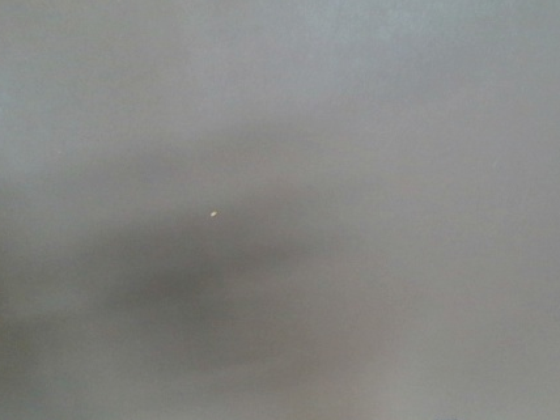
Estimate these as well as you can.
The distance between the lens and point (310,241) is 57 centimeters.
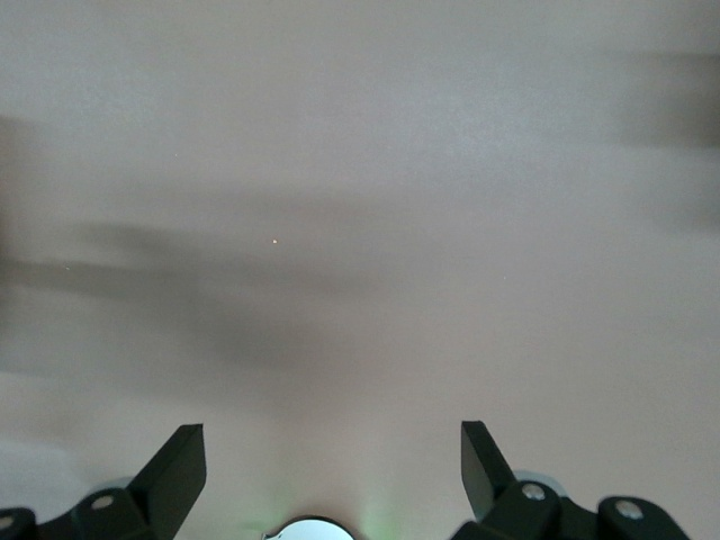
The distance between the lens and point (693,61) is 49 centimeters.
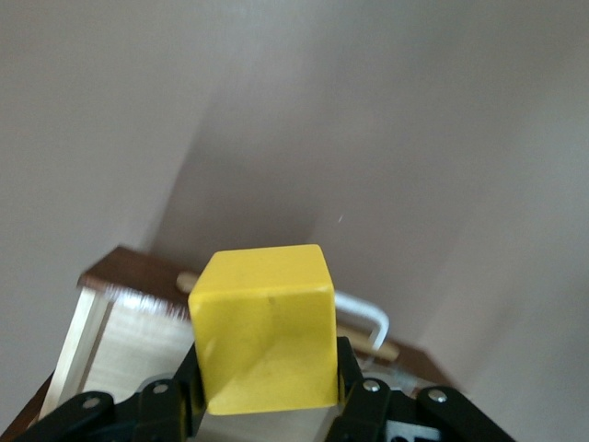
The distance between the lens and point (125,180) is 40 centimeters.
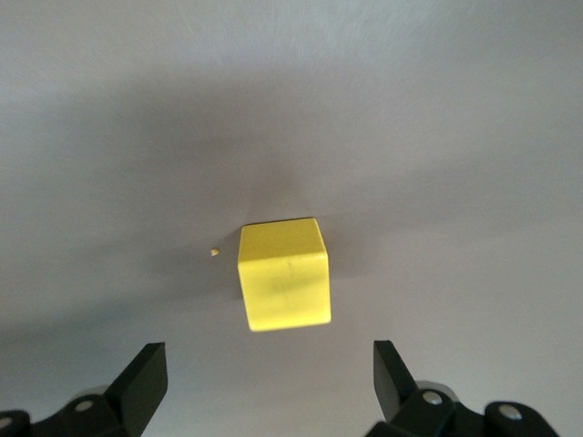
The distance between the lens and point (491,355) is 30 centimeters.
